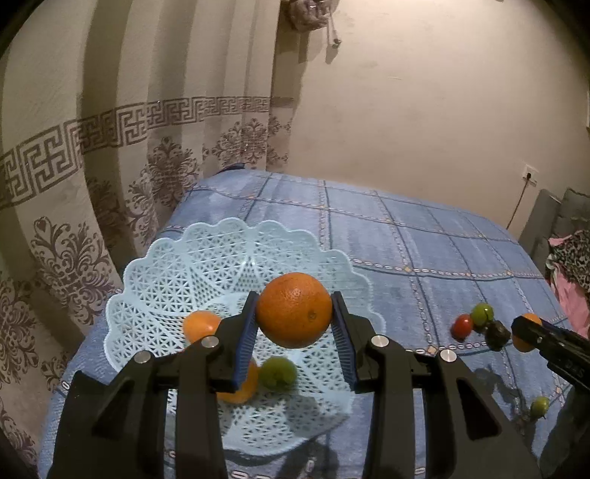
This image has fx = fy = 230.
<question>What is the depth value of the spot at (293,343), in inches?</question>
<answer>3.9 inches</answer>
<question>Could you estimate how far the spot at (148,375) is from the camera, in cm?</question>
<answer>5.3 centimeters</answer>
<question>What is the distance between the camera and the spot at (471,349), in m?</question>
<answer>0.194 meters</answer>
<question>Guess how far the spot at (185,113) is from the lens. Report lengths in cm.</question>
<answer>33.2 centimeters</answer>
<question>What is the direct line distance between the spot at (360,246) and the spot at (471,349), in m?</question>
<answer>0.218 meters</answer>
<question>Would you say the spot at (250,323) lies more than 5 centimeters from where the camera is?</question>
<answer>yes</answer>
